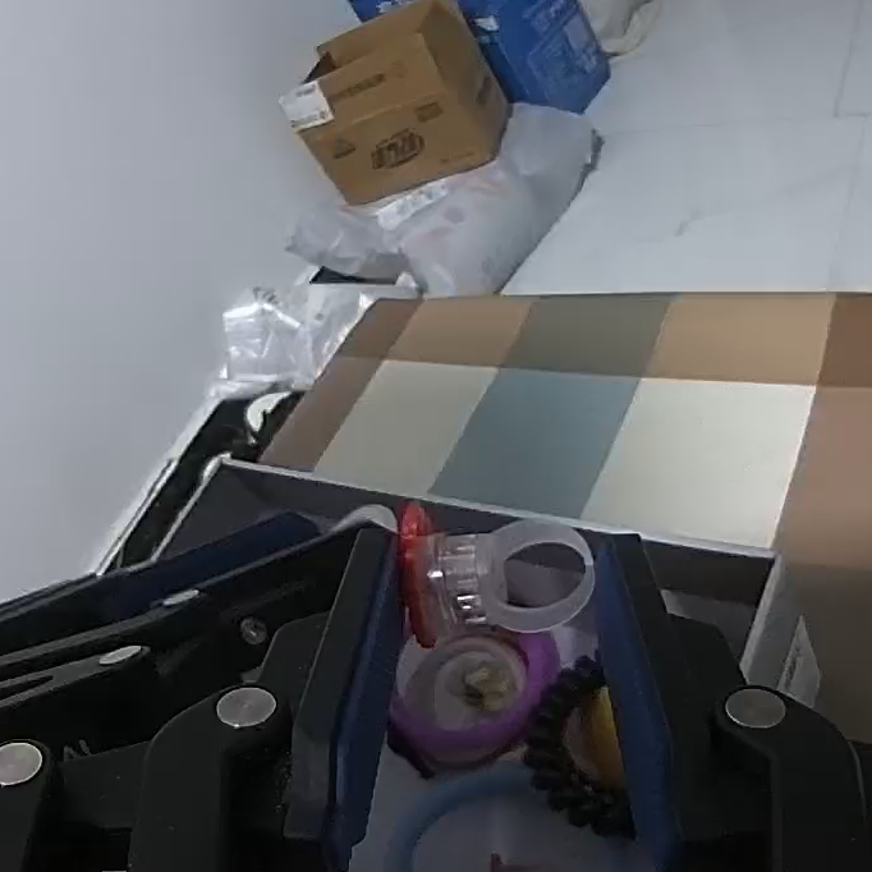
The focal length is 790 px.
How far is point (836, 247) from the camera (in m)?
0.862
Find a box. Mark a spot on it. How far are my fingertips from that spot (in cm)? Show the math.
Where the fingertips would meet: pixel (506, 569), depth ≈ 12.9 cm
Box: pixel (397, 106), depth ≈ 106.1 cm
Ahead = object depth − fingertip depth = 106.1 − 12.9 = 93.2 cm
Right of the fingertips ≈ -14.4 cm
Down from the fingertips ≈ -37.8 cm
Total distance = √(ahead² + right² + down²) = √(93.2² + (-14.4)² + (-37.8)²) = 101.6 cm
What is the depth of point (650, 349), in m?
0.280
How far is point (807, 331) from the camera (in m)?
0.251
